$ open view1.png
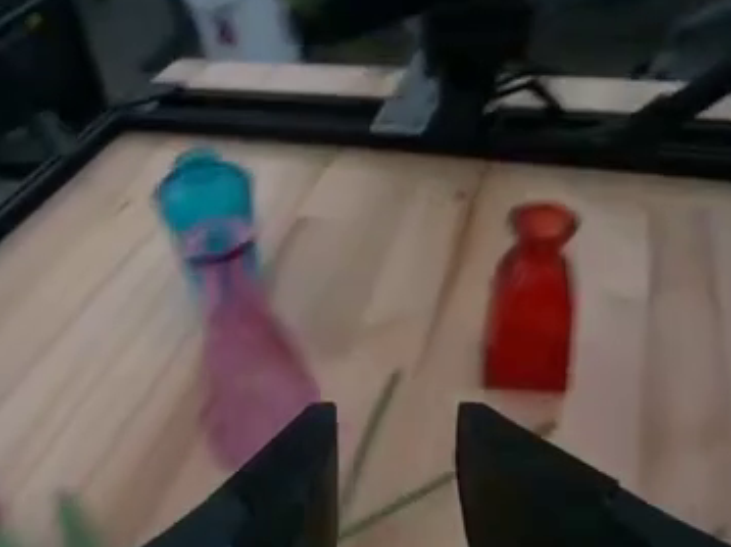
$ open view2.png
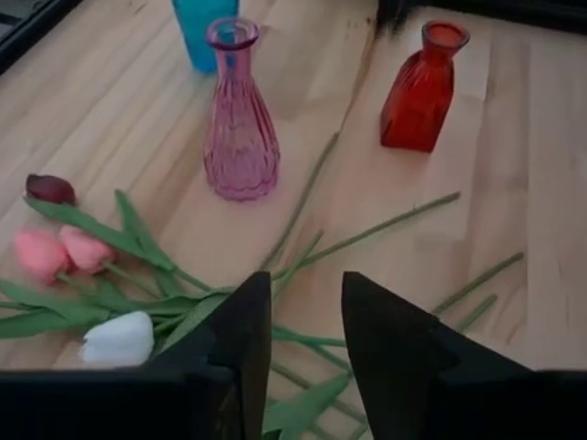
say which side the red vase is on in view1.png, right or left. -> right
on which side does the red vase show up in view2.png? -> right
